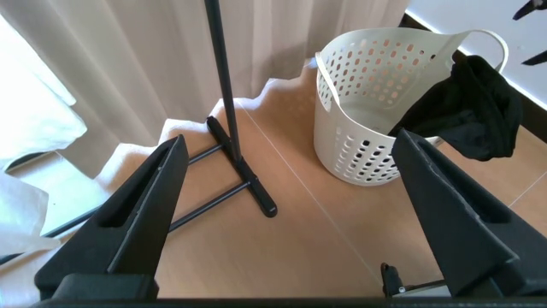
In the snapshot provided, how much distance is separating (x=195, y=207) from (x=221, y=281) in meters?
0.23

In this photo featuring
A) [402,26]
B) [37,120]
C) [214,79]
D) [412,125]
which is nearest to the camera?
[37,120]

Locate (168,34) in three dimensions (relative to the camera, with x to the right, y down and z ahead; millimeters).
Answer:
(-246, -291, 678)

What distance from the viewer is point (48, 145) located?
536mm

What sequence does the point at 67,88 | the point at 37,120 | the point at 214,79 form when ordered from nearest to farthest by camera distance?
the point at 37,120 < the point at 67,88 < the point at 214,79

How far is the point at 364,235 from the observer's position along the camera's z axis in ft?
2.63

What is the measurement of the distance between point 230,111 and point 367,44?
18.49 inches

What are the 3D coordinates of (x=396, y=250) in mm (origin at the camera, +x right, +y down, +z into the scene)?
(351, 266, 777)

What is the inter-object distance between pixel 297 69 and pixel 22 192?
0.89 m

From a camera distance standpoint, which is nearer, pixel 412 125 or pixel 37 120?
pixel 37 120

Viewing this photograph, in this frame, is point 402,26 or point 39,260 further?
point 402,26

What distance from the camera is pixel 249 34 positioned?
796 mm

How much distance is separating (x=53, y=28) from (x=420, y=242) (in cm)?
99.3

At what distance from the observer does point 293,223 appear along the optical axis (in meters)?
0.82

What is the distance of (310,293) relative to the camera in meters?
0.72

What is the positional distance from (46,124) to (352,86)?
83.8 centimetres

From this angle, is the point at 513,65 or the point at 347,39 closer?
the point at 347,39

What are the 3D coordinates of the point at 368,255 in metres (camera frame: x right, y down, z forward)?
(0.271, 0.277, 0.769)

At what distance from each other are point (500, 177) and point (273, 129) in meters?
0.77

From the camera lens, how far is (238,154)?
2.808 feet

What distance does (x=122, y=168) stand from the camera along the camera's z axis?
0.93 m

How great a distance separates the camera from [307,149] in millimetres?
965

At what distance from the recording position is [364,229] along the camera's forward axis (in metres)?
0.81
